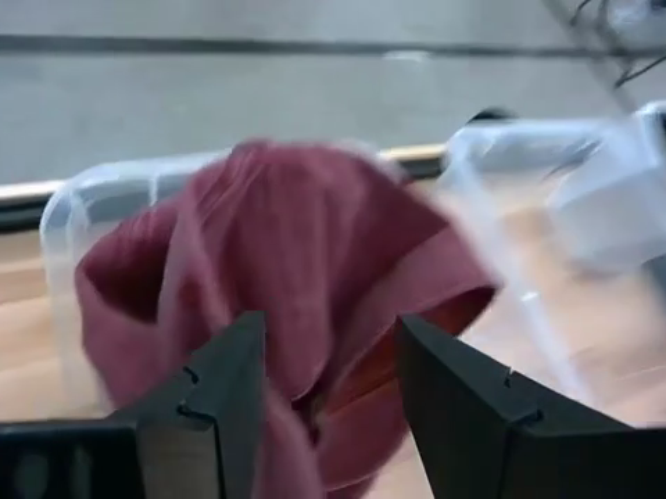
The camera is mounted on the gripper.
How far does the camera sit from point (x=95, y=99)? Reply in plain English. 142 cm.
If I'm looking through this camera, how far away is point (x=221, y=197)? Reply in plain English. 16 cm from the camera.
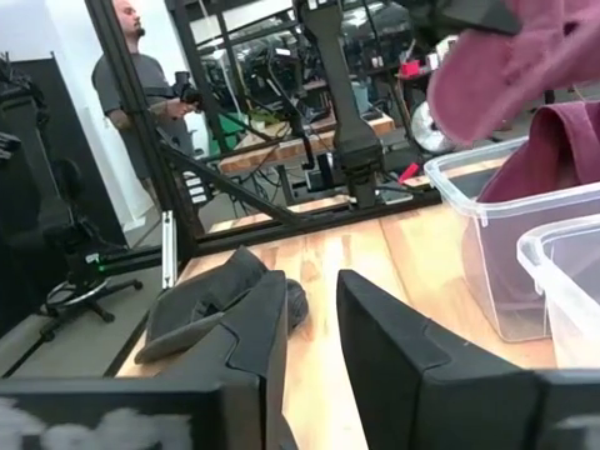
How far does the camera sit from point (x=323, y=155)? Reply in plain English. 181 cm.
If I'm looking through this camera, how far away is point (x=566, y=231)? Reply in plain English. 27 cm from the camera.
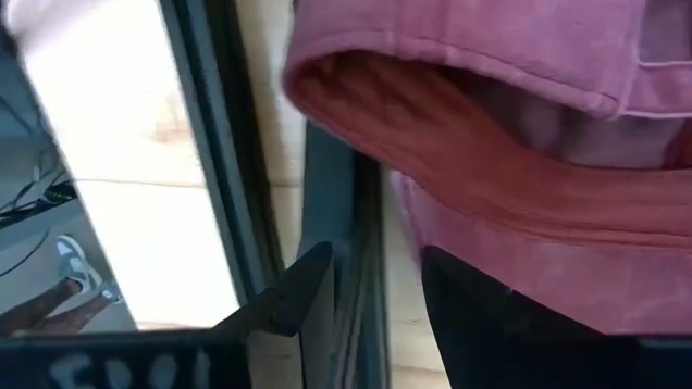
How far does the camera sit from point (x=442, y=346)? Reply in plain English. 9 cm.
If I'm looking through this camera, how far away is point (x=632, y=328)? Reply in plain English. 13 cm from the camera.
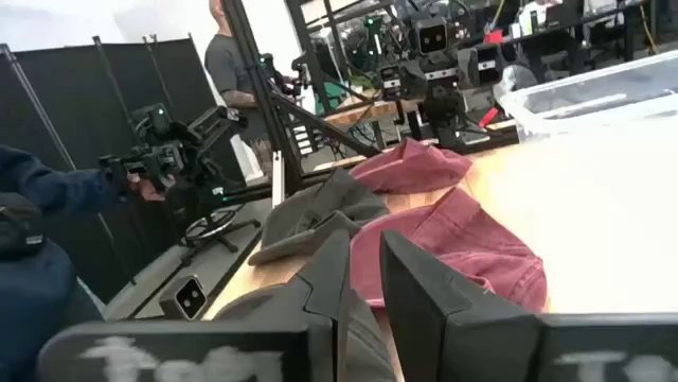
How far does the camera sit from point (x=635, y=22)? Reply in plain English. 410 cm.
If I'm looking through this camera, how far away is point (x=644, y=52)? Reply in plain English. 421 cm from the camera.
